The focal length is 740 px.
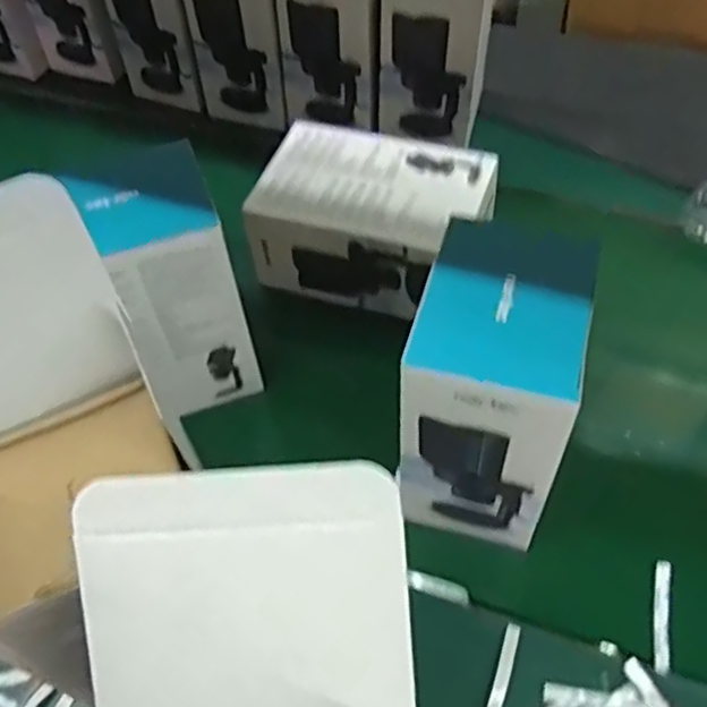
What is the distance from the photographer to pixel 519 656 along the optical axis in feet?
1.901

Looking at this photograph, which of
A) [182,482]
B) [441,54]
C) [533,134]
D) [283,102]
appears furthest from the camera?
[533,134]

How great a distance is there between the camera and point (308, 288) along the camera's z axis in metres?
0.809

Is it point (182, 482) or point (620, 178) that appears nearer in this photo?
point (182, 482)

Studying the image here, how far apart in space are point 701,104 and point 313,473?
113.6 cm

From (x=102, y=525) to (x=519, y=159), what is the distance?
1.122m

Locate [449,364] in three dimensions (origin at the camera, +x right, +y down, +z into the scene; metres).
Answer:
(0.063, 0.007, 0.485)

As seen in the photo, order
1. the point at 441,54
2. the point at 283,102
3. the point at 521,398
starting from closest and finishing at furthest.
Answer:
1. the point at 521,398
2. the point at 441,54
3. the point at 283,102

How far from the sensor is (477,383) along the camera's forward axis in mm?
477

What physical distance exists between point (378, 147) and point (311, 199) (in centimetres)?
10.3

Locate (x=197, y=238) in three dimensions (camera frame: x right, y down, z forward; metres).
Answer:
(-0.122, -0.090, 0.576)

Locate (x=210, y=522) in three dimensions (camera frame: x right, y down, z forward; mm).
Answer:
(-64, 75, 328)

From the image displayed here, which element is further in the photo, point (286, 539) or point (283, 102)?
point (283, 102)

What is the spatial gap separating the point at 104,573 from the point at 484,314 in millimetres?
292

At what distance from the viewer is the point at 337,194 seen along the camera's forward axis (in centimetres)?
75.2

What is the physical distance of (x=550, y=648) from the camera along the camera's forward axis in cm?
58.5

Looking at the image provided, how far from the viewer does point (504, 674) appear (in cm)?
57.0

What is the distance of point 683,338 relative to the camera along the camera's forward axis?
5.288 ft

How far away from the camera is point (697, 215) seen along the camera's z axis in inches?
31.87

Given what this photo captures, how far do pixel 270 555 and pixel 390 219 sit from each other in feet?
1.503

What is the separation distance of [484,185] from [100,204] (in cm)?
37.7

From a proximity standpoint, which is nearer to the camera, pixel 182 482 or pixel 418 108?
pixel 182 482

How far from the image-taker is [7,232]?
404mm
